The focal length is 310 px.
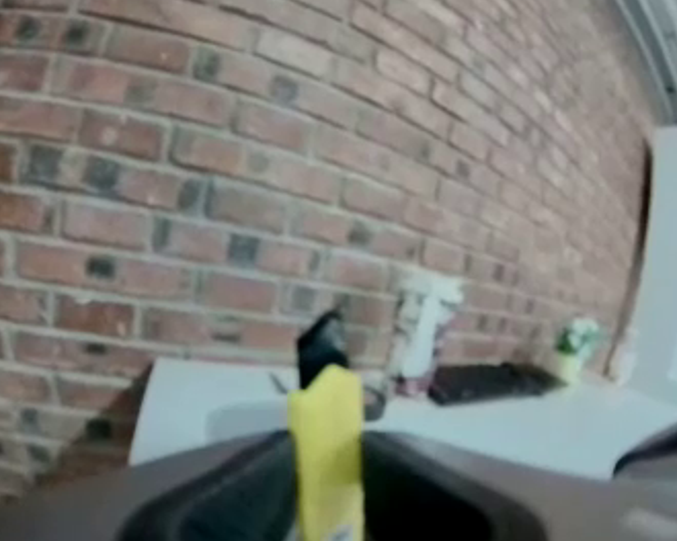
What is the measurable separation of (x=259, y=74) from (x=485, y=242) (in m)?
0.52

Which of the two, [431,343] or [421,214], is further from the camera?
[421,214]

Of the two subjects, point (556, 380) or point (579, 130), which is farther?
point (579, 130)

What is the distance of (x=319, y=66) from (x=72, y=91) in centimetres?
33.2

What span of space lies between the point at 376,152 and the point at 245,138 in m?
0.20

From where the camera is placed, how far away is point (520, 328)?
0.73m

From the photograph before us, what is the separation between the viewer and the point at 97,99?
288mm

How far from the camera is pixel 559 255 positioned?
77.9 cm

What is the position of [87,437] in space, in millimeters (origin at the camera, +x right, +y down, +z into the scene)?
(-358, 240, 330)

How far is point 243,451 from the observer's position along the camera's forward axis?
7.9cm

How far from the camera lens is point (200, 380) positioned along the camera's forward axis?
0.35 metres

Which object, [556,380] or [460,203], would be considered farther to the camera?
[556,380]

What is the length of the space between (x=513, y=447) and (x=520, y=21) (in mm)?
921

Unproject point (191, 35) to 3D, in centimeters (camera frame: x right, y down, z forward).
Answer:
(-18.7, -30.9, 32.3)

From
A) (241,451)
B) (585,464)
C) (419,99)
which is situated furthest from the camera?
(419,99)

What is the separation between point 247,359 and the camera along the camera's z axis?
0.42 metres

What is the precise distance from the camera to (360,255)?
0.48 metres

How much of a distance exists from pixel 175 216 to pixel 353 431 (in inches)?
13.88

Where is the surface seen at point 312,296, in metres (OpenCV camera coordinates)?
(-0.038, 0.038, 0.458)

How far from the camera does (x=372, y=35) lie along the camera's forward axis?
17.12 inches

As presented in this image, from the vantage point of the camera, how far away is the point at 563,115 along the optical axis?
2.347 ft

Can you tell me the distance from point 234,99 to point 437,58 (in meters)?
0.38

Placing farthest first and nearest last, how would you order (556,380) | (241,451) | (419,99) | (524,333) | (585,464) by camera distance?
(524,333) → (556,380) → (419,99) → (585,464) → (241,451)
